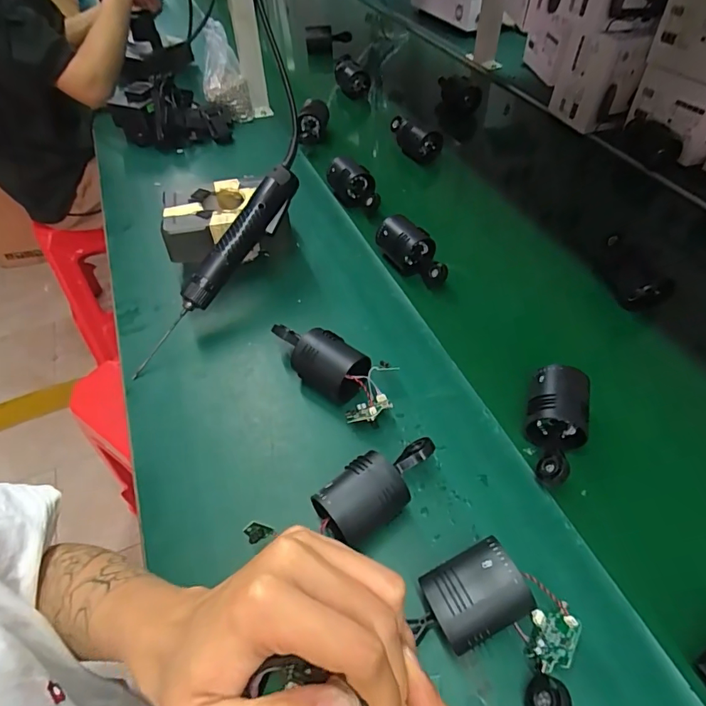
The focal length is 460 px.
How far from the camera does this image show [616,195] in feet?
2.78

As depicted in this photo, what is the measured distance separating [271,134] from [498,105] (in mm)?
753

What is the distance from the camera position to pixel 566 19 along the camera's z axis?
0.86 meters

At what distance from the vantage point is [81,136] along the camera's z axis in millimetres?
1028

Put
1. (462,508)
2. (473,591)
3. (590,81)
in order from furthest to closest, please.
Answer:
1. (590,81)
2. (462,508)
3. (473,591)

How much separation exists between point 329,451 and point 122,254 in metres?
0.44

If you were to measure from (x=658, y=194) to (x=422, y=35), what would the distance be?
970 millimetres

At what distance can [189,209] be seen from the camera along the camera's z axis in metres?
0.60

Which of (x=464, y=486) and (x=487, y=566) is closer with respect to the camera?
(x=487, y=566)

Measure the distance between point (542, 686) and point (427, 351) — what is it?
0.31m

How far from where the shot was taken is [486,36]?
109.8cm

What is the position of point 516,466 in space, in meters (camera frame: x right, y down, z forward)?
(0.154, 0.107, 0.434)

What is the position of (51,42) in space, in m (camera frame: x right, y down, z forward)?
(-0.575, -0.591, 0.875)

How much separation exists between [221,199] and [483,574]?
55.0 cm

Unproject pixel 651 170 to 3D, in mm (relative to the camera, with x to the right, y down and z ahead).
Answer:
(510, -311, 782)

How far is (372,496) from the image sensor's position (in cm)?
36.8

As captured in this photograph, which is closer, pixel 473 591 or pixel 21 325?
pixel 473 591

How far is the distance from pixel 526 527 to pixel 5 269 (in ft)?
7.57

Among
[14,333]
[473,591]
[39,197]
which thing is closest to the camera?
[473,591]

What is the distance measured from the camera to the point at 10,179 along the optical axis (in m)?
1.11

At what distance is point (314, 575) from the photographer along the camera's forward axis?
0.18 meters

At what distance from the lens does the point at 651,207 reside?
81.8cm
